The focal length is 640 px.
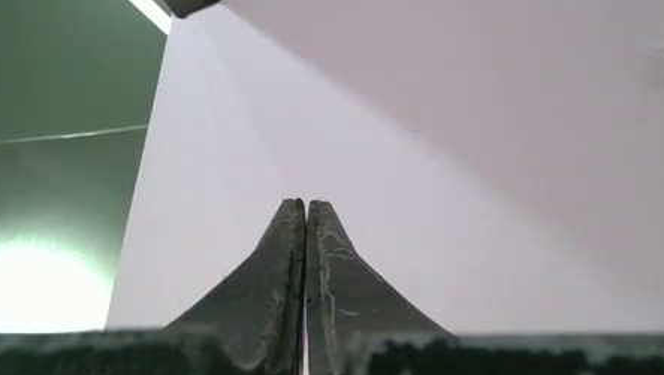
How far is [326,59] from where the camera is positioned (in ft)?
3.091

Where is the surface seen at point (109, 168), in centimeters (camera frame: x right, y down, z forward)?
(-61.6, -5.6, 176.5)

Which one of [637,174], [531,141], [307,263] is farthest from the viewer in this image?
[531,141]

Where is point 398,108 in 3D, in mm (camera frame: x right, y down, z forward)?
(90, -109, 871)

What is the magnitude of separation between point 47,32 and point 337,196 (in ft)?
5.285

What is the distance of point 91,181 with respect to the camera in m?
1.771

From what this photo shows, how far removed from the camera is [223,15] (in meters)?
1.042

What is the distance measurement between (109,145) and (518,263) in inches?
53.41

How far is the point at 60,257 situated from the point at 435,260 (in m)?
1.261

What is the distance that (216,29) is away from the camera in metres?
1.037

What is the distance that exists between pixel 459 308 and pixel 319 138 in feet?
0.988

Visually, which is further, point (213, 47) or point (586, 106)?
point (213, 47)

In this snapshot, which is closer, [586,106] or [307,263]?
[307,263]

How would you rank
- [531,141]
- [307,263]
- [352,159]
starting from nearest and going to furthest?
[307,263], [531,141], [352,159]

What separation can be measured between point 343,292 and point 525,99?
0.770m

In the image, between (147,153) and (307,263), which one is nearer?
(307,263)

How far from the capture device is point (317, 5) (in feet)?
3.221

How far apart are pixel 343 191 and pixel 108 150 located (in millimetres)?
1136

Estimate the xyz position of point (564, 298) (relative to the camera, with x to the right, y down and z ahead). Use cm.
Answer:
(25.4, 12.0, 72.1)

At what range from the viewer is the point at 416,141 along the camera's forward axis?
84.6 centimetres

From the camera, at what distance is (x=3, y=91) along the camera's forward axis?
202.5 cm

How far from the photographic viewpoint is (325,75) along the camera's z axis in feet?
3.059

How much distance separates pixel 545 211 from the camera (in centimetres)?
75.8
